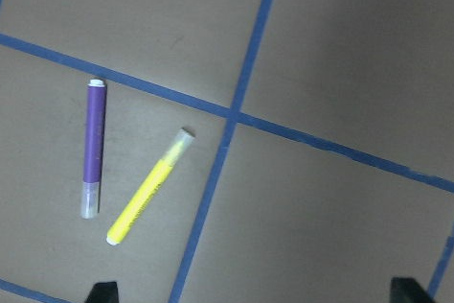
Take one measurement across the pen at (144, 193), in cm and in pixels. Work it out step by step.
Real span ≈ 13.9 cm
Edges: (110, 242), (188, 132)
Apparent span = √((188 - 110)² + (242 - 132)²) = 135 px
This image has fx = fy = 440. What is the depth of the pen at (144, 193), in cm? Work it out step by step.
Depth = focal length × real span / apparent span = 440 × 13.9 / 135 = 45.3 cm
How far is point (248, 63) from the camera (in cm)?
43.4
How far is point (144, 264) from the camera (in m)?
0.46
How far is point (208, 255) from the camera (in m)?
0.46
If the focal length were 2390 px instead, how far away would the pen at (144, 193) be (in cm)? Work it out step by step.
Depth = focal length × real span / apparent span = 2390 × 13.9 / 135 = 246.1 cm
